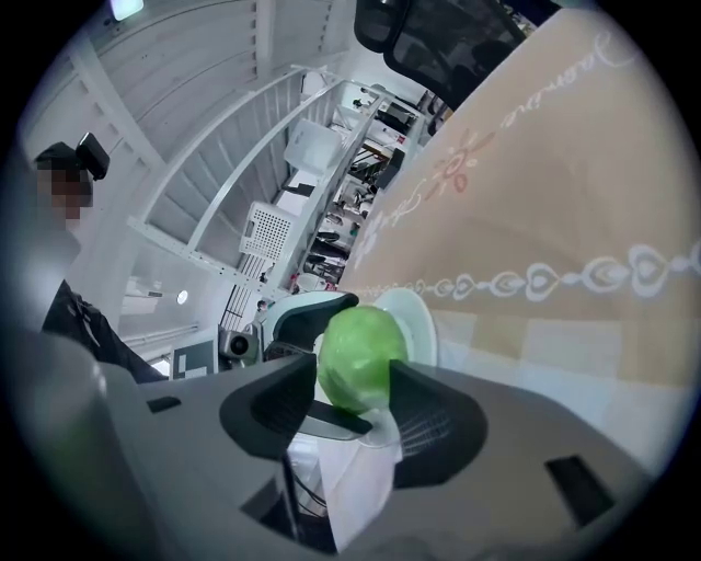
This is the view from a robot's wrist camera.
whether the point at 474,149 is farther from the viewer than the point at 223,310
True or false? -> False.
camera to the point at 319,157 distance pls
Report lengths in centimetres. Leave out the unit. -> 75.5
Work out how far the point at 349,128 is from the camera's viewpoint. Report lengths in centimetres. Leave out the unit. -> 156.3
